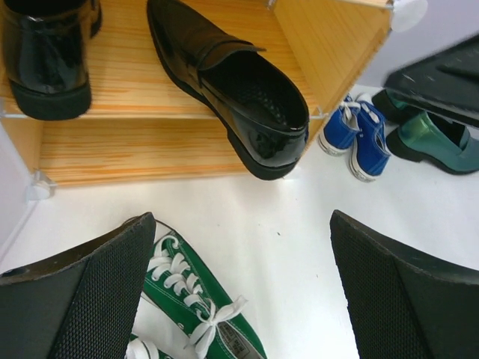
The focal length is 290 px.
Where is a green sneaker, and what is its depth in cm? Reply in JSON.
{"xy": [182, 287], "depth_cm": 33.7}
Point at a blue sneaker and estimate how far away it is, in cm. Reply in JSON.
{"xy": [337, 134], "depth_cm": 58.6}
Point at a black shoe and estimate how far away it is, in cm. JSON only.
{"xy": [215, 66], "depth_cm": 32.0}
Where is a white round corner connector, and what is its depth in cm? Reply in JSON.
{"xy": [401, 24], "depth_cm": 30.0}
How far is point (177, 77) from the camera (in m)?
0.377
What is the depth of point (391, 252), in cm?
9.1
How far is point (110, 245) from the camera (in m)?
0.100
